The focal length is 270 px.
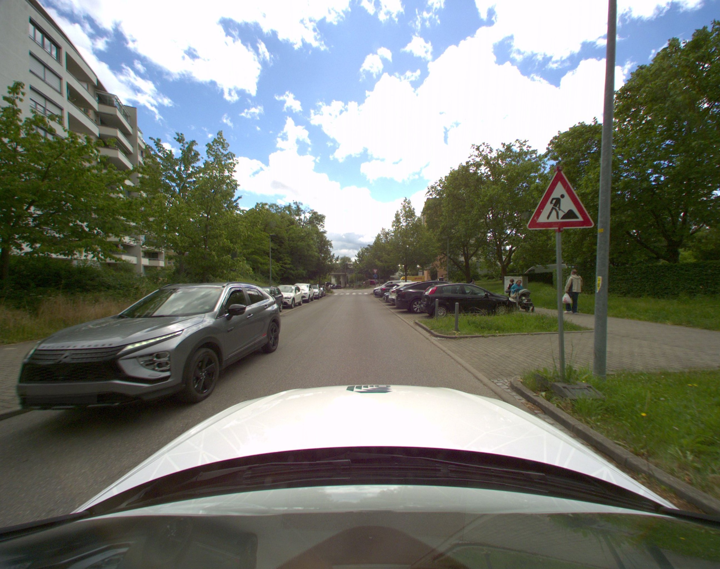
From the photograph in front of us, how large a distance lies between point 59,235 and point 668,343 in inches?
694

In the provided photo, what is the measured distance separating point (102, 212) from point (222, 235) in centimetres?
435

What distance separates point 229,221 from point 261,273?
23889 millimetres

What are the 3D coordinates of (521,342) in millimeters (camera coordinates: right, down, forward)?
(3700, 1392, 6368)

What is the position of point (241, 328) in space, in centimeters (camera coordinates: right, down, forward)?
(-219, 80, 479)

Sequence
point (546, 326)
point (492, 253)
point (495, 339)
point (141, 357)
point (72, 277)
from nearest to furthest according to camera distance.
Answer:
1. point (141, 357)
2. point (495, 339)
3. point (546, 326)
4. point (72, 277)
5. point (492, 253)

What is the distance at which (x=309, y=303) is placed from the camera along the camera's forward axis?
23.7m

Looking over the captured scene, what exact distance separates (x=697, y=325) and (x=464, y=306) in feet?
20.7

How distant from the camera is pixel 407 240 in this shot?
23.0 meters

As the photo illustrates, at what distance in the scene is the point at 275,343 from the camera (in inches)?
260

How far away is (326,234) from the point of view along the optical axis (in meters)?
49.8

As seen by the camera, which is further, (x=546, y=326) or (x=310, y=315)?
(x=310, y=315)

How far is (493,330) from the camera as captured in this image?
303 inches

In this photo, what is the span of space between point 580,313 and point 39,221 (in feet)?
65.9

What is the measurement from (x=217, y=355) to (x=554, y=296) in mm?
16501

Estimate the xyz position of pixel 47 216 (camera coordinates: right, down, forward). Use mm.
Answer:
(-10039, -2068, 8506)

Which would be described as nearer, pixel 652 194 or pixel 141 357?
pixel 141 357

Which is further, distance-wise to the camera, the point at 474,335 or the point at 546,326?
the point at 546,326

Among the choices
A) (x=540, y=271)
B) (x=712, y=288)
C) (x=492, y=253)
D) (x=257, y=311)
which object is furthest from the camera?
(x=492, y=253)

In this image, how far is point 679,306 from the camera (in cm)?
893

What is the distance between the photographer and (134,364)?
3.34 m

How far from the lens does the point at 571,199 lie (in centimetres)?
345

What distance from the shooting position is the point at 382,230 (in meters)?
41.3
